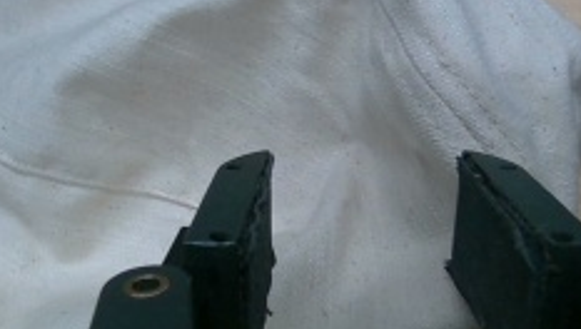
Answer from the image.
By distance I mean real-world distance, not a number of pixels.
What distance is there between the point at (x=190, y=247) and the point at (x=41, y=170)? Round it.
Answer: approx 12 cm
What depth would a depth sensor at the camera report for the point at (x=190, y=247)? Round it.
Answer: Close to 7 cm.
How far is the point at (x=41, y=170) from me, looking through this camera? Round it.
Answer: 17 cm or so.
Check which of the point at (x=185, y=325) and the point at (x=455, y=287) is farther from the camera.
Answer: The point at (x=455, y=287).
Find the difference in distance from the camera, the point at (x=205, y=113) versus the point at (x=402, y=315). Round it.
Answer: 7 cm farther.
